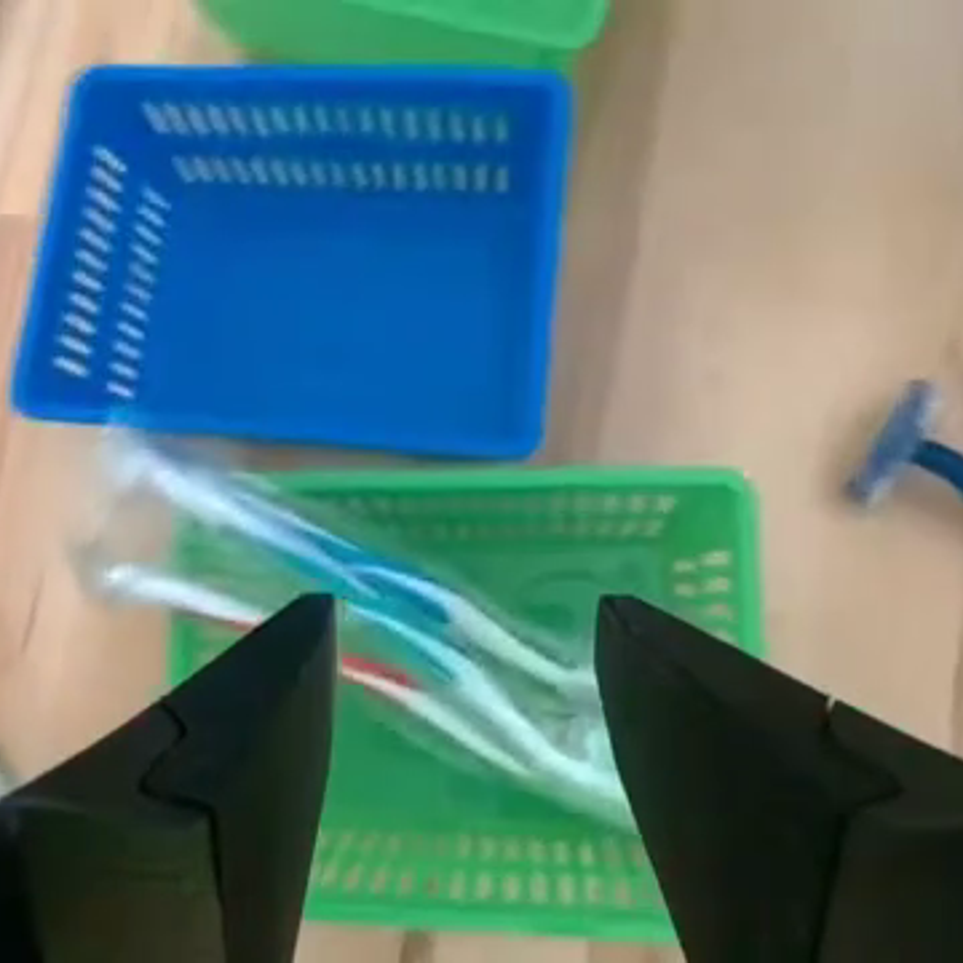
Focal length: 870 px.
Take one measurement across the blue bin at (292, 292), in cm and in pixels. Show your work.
Actual size ≈ 15.1 cm
Edges: (46, 225), (555, 270)
Size in the image = √((555 - 46)² + (270 - 225)²) = 511 px
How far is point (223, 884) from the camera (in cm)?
6.3
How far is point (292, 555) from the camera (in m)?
0.210
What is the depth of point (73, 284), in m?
0.268
